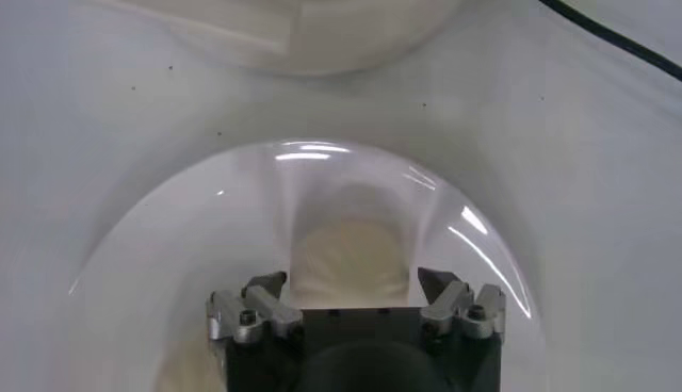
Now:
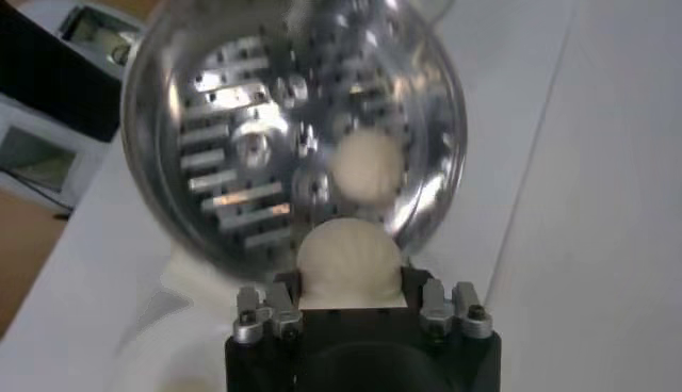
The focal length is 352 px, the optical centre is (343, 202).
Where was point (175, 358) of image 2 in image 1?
[186, 283]
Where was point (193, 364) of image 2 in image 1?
[222, 286]
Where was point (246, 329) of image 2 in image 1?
on the gripper
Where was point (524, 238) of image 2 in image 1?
out of view
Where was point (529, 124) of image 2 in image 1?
out of view
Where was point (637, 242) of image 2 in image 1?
out of view
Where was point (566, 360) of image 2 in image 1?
out of view
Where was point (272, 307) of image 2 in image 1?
on the gripper
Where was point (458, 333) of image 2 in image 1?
on the gripper
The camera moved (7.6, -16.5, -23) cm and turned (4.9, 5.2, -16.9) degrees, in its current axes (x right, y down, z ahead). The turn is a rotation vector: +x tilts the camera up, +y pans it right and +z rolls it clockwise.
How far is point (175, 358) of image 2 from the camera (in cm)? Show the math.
Same point in image 1: (186, 283)
Lens distortion: small
Corrected for the turn = (186, 283) rotated by (-4.9, -5.2, 16.9) degrees = (120, 262)
Shift in y = 262 − 358 = -96 px
Pixels from centre = 262 − 202 = 60 px
Depth = (focal length × move down − pixels from centre × move ahead) ÷ shift = (352 × (-16.5) − 60 × (-23)) ÷ (-96) = (-5808 − (-1380)) ÷ (-96) = -4428 ÷ (-96) = 46.1 cm
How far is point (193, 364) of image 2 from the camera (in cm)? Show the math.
Same point in image 1: (222, 286)
Lens distortion: small
Corrected for the turn = (222, 286) rotated by (-4.9, -5.2, 16.9) degrees = (157, 276)
Shift in y = 276 − 364 = -88 px
Pixels from centre = 276 − 202 = 74 px
Depth = (focal length × move down − pixels from centre × move ahead) ÷ shift = (352 × (-16.5) − 74 × (-23)) ÷ (-88) = (-5808 − (-1702)) ÷ (-88) = -4106 ÷ (-88) = 46.7 cm
